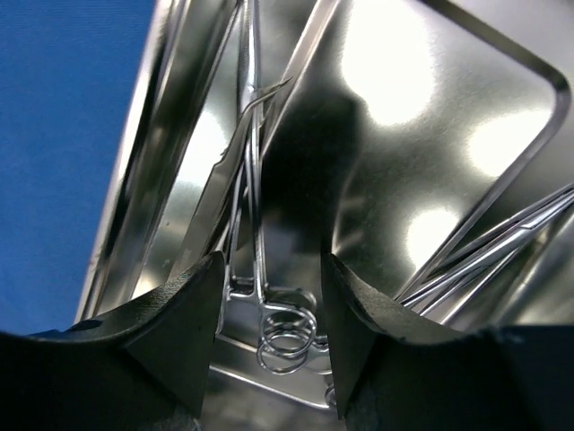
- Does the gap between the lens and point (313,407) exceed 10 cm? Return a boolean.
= True
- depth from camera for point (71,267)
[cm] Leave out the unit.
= 16.9
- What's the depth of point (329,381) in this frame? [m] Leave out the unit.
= 0.198
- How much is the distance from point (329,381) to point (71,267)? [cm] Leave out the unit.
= 14.8
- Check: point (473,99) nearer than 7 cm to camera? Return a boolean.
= False
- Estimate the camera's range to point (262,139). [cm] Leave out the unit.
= 13.5
